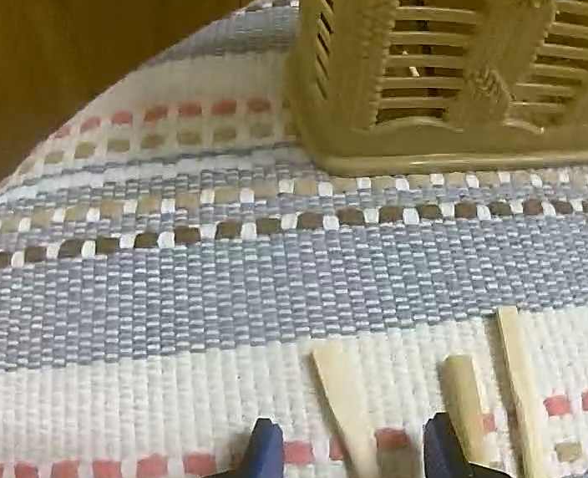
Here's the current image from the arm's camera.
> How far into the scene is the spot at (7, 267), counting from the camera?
15.3 cm
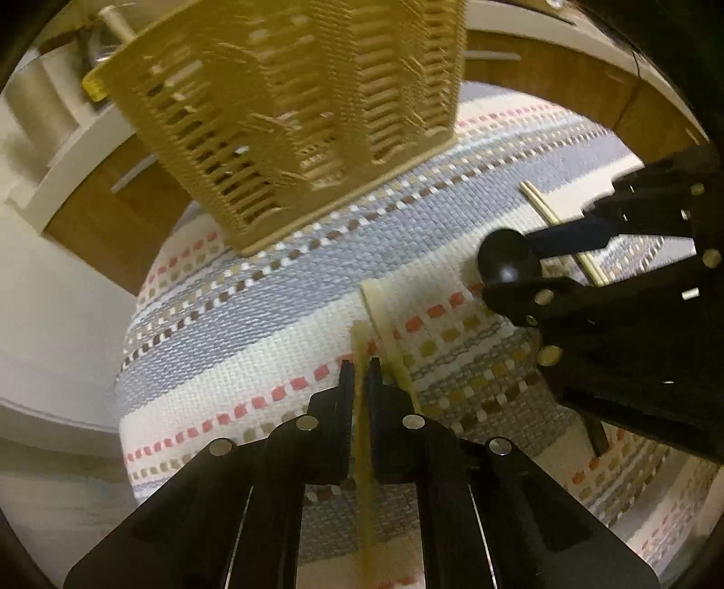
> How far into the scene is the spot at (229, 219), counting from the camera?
13.9 cm
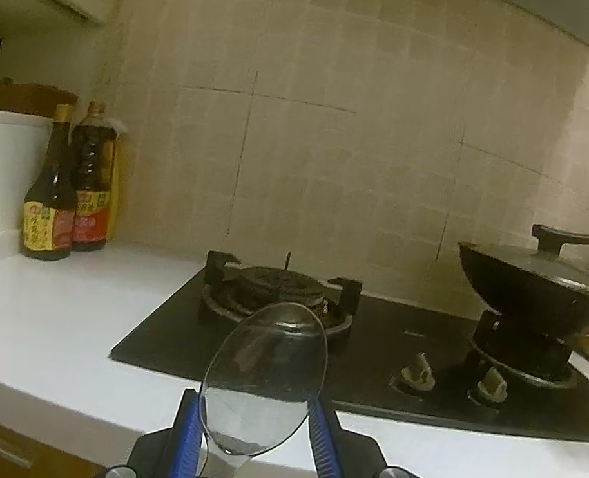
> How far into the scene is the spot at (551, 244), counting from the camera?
55.9 cm
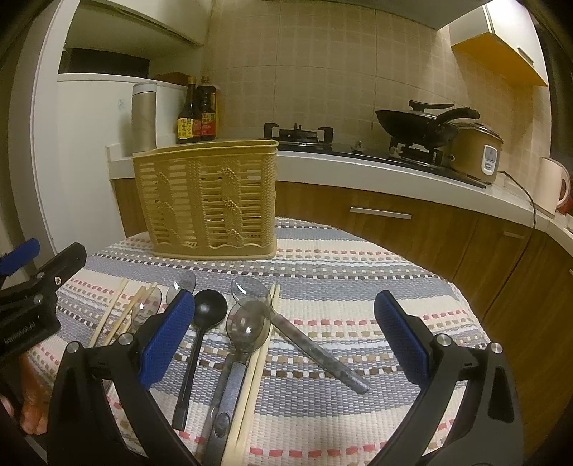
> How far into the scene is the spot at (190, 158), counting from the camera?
21.6 cm
